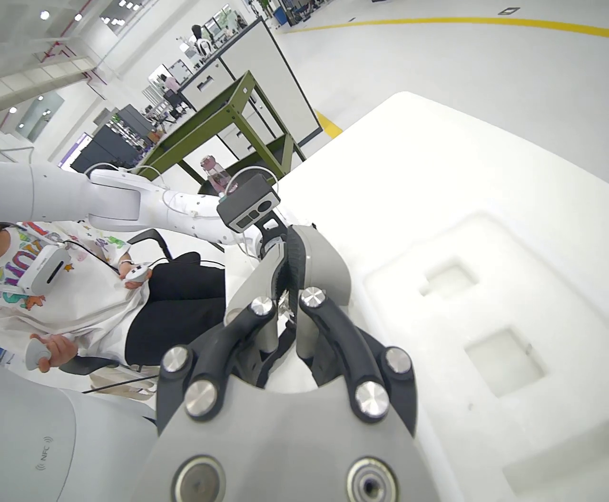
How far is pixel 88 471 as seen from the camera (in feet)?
0.872

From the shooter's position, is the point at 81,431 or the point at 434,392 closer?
the point at 434,392

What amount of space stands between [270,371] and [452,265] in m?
0.303

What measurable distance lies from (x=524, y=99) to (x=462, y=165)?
124.9cm

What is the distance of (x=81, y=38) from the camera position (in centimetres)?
429.6

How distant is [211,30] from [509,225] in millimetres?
6487

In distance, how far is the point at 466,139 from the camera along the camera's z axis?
36.2 cm

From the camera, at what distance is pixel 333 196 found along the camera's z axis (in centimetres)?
47.4

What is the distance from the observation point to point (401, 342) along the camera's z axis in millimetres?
242

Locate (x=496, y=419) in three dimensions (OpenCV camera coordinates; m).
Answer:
(0.170, 0.151, 0.172)

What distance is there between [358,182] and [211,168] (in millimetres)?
864

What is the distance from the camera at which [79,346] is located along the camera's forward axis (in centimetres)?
70.1

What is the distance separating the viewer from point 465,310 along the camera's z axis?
0.228 m

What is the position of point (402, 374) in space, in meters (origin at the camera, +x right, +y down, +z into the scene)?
(0.032, 0.040, 0.066)

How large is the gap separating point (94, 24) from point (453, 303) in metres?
7.542

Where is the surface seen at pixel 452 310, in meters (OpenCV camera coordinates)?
(0.168, 0.074, 0.234)

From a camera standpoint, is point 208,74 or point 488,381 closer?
point 488,381

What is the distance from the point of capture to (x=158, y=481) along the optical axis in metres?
0.043

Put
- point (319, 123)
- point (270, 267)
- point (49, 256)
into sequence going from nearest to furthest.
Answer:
point (270, 267), point (49, 256), point (319, 123)

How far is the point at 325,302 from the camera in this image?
87mm

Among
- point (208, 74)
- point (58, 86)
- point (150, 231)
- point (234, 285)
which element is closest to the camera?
point (234, 285)

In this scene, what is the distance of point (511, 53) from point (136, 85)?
664.4 cm

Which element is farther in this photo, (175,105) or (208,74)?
(175,105)
